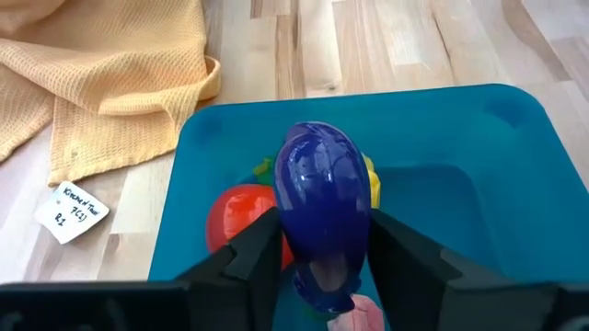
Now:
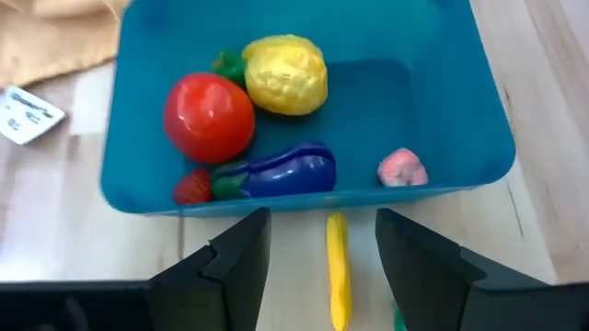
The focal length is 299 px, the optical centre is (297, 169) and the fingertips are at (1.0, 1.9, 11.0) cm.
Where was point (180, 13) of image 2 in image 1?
[236, 125]
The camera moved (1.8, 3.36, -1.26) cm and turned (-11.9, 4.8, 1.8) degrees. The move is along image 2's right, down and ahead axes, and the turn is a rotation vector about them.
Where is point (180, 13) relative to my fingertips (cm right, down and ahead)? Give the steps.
Same point in image 1: (236, 125)
Lens distortion: small
Corrected for the turn = (236, 125) rotated by (11.9, -4.8, -1.8) degrees = (203, 59)
Disparity in y = 59 - 13 = 46 px
Pixels from centre = 59 - 169 = -110 px
Depth = (focal length * move down - pixels from centre * move ahead) / disparity = (299 * 3.36 - (-110) * (-1.26)) / 46 = (1004.64 - 138.6) / 46 = 866.04 / 46 = 18.8 cm
Right of the camera: about -7.4 cm
Down from the camera: about -10.0 cm
From the fingertips = (right, down, depth) - fingertips = (-7.4, -10.0, 18.8) - (1.0, 1.9, 11.0) = (-8.4, -11.9, 7.8) cm
Between the fingers? no
